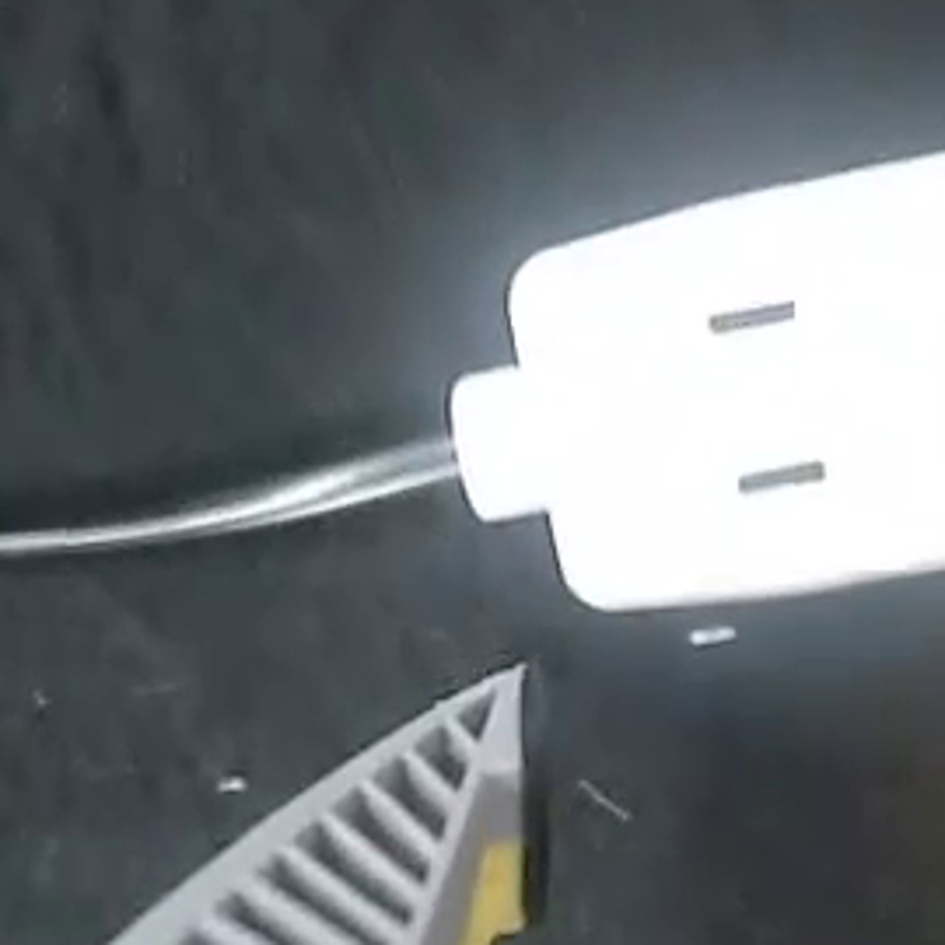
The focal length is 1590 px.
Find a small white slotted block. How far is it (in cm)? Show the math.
Pixel: (883, 372)
Edges: (785, 188), (857, 577)
Size in the image = √((857 − 785)² + (577 − 188)²) = 396 px
Real size ≈ 3.0 cm
Depth = focal length × real size ÷ size in the image = 1590 × 3.0 ÷ 396 = 12.0 cm
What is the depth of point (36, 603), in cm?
14.1
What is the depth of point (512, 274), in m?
0.138
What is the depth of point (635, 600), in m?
0.124
